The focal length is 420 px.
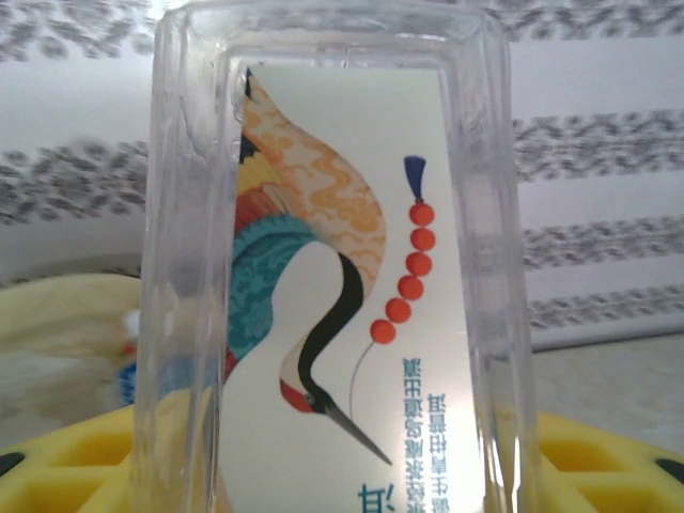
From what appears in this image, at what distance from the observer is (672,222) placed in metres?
0.504

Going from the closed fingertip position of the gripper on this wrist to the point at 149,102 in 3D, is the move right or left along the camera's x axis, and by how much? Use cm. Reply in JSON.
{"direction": "left", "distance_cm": 14.2}

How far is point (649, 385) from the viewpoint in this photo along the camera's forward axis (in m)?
0.596

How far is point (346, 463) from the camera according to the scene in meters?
0.063

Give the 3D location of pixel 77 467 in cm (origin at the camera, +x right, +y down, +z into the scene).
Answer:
(-3.8, 3.1, 6.2)

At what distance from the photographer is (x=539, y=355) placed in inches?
24.84

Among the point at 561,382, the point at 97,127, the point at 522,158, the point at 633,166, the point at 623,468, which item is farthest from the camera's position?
the point at 561,382

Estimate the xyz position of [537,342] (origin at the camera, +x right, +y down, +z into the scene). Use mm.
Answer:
(310, 127, 641)

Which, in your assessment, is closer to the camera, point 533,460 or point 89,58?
point 533,460

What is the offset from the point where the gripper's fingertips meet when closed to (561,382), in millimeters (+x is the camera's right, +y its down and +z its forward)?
(325, 141, 506)

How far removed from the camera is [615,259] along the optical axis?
0.536 m

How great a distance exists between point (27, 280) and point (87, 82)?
22.5 cm

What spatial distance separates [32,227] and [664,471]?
45.2 cm

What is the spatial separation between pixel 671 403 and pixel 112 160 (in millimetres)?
744

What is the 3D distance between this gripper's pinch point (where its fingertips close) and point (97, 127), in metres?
0.325

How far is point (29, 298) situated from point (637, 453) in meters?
0.387

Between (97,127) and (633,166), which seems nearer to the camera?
(97,127)

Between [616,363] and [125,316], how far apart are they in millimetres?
663

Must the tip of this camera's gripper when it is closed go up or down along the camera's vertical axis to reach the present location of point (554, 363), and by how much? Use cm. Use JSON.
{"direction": "down", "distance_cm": 12.0}

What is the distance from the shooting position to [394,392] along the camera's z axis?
66 millimetres

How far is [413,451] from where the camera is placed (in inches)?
2.51

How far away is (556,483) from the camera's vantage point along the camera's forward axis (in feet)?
0.188

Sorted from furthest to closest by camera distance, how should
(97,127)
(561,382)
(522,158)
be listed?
(561,382)
(522,158)
(97,127)

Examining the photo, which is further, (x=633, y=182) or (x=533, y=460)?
(x=633, y=182)

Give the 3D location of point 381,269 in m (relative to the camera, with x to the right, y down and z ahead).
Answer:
(0.008, 0.002, 0.069)

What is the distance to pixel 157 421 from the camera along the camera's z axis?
0.066m

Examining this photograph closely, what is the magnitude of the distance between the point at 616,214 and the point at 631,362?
0.279m
